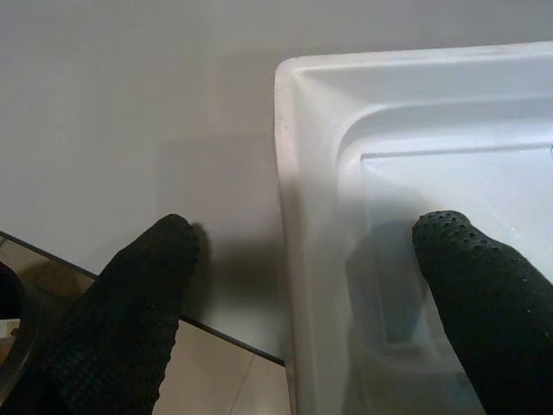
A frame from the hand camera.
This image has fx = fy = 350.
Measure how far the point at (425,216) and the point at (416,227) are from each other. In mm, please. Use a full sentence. A straight line from the point at (425,216) to the point at (416,227) would be 4 mm long.
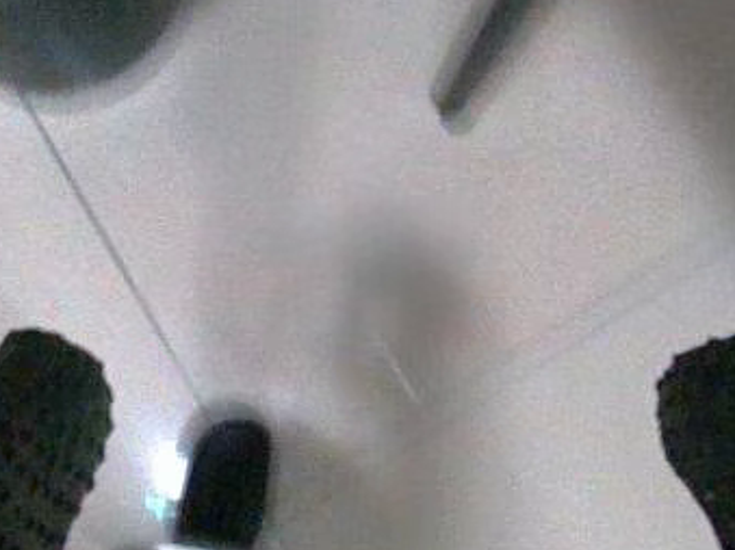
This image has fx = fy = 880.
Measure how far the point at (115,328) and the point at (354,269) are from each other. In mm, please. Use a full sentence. A straight line from the point at (115,328) to the point at (354,269) would be 187 mm long.
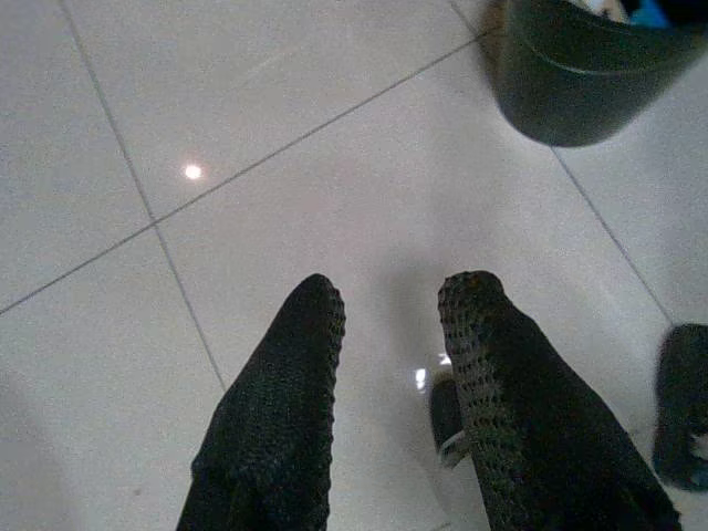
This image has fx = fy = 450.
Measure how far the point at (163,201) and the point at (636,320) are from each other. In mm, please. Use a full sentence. A straight line from the point at (163,201) to the point at (636,320) would be 711 mm long.
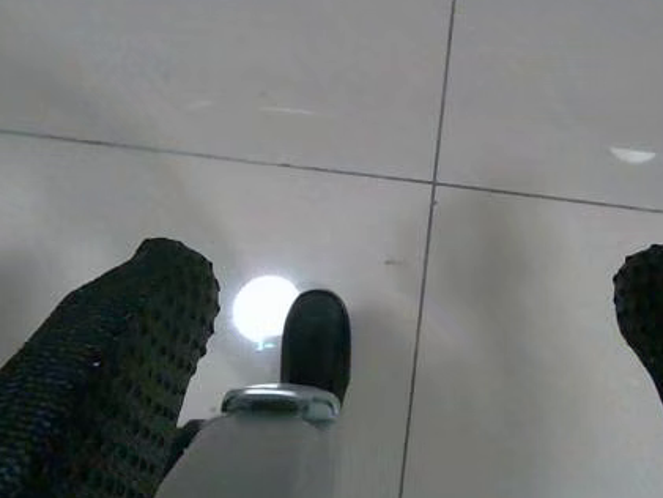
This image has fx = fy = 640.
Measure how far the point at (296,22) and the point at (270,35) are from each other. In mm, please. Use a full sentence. A straight line from the point at (296,22) to the point at (270,35) would be 30 mm long.
